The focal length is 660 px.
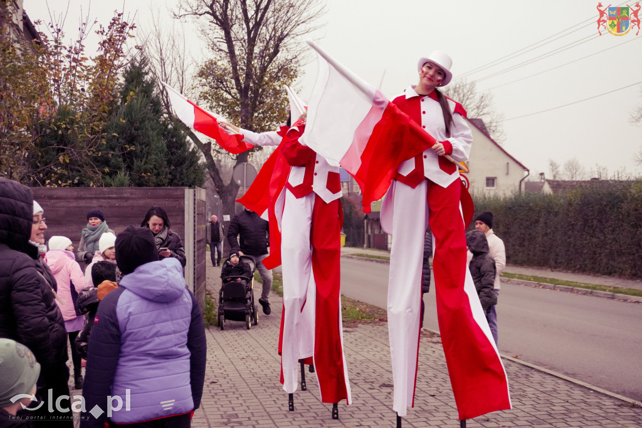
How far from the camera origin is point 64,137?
37.4 feet

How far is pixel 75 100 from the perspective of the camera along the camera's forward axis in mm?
11117

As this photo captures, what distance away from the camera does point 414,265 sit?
14.8ft

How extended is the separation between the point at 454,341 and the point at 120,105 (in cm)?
1009

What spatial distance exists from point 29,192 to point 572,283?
18.1m

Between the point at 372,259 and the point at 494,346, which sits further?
the point at 372,259

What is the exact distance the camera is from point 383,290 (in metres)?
17.8

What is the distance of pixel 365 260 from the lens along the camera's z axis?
35062 mm

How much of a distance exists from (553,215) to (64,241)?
21318 millimetres

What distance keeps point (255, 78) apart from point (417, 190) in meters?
23.8

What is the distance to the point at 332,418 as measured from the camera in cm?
516

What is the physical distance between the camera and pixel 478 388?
14.2 ft

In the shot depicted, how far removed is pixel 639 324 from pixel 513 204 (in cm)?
1638

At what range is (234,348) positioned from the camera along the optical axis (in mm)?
8430

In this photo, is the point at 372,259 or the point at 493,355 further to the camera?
the point at 372,259

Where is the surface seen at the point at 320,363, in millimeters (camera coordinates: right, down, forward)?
(-7, 1170, 5152)

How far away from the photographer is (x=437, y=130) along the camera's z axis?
4.65m

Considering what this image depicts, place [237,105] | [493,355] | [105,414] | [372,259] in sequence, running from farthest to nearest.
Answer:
[372,259], [237,105], [493,355], [105,414]

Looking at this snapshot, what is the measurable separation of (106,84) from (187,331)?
8.82 metres

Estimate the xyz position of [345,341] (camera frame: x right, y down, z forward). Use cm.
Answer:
(33, 172, 886)

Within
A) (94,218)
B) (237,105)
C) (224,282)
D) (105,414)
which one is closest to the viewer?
(105,414)

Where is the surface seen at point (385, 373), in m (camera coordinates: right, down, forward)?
(0.68, 1.67, 6.89)

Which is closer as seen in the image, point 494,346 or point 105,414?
point 105,414
